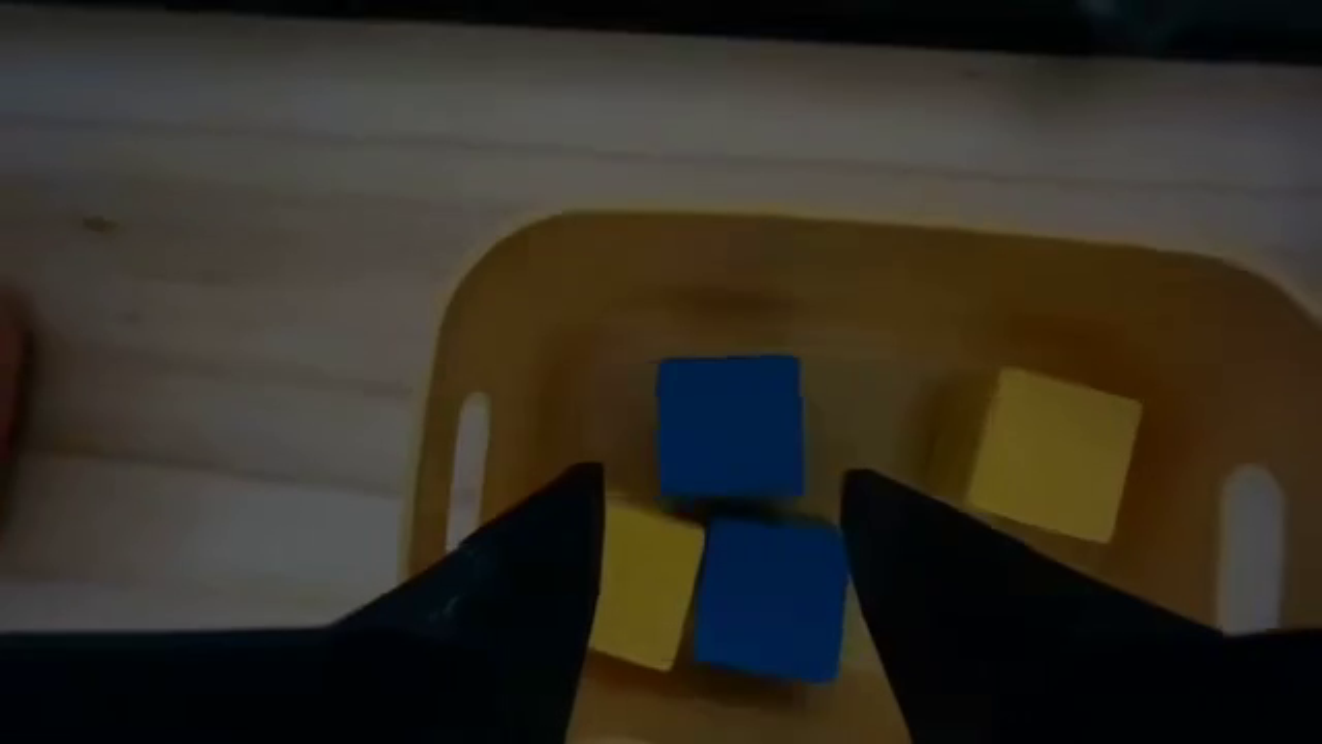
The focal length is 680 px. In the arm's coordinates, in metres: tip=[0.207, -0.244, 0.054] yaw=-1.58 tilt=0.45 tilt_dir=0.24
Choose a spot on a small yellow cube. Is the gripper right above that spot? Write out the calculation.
Small yellow cube: at (653, 544)
Where the gripper would land: (735, 475)
Gap right in the image ≈ -0.017 m
Gap up in the image ≈ -0.014 m
Image right, in the arm's axes = (cos(yaw), sin(yaw)) = (cos(-1.58), sin(-1.58)) = (-0.009, -1.000)
Image up, in the arm's axes = (-sin(yaw), cos(yaw)) = (1.000, -0.009)
Move = gap right · image right + gap up · image up = -0.017 · (-0.009, -1.000) + (-0.014) · (1.000, -0.009) = (-0.014, 0.017) m
Target = tip + move = (0.207, -0.244) + (-0.014, 0.017) = (0.193, -0.227) m
Distance to move = √((-0.014)² + 0.017²) = 0.022 m
Lined up (within 0.02 m)? 0.022 ≥ 0.02, so no
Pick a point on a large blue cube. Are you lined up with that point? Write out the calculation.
Large blue cube: at (728, 399)
Where the gripper would land: (735, 475)
Gap right in the image ≈ -0.001 m
Gap up in the image ≈ 0.016 m
Image right, in the arm's axes = (cos(yaw), sin(yaw)) = (cos(-1.58), sin(-1.58)) = (-0.009, -1.000)
Image up, in the arm's axes = (-sin(yaw), cos(yaw)) = (1.000, -0.009)
Move = gap right · image right + gap up · image up = -0.001 · (-0.009, -1.000) + 0.016 · (1.000, -0.009) = (0.016, 0.001) m
Target = tip + move = (0.207, -0.244) + (0.016, 0.001) = (0.223, -0.243) m
Distance to move = √(0.016² + 0.001²) = 0.016 m
Lined up (within 0.02 m)? 0.016 < 0.02, so yes
